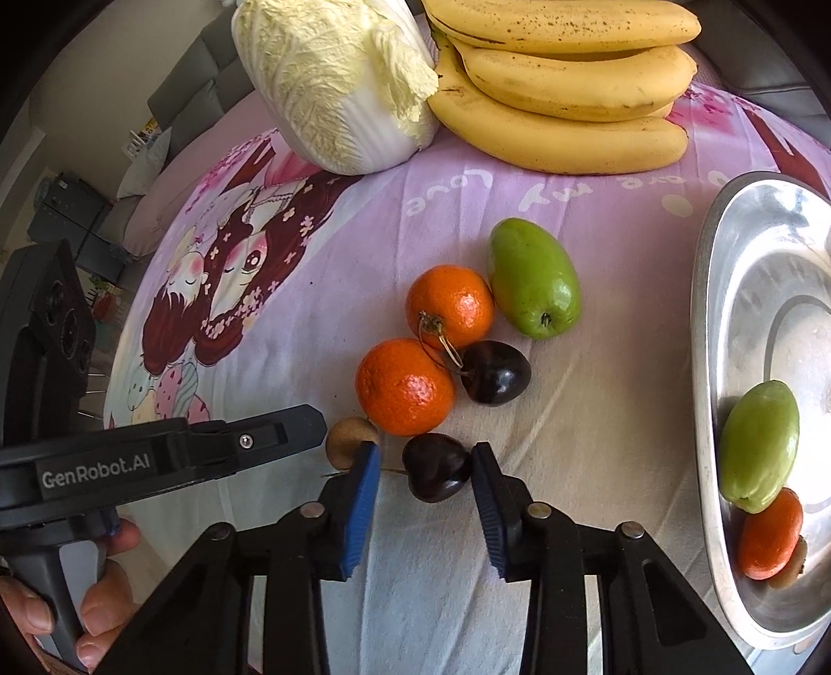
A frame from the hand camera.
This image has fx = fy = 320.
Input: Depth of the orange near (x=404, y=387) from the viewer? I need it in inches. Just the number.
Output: 4.5
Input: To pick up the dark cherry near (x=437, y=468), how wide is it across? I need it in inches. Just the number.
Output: 1.0
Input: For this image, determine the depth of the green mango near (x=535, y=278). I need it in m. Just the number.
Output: 0.111
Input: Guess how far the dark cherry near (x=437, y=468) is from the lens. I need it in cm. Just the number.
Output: 11.5
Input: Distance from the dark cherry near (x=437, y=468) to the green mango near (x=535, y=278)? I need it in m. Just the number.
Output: 0.080
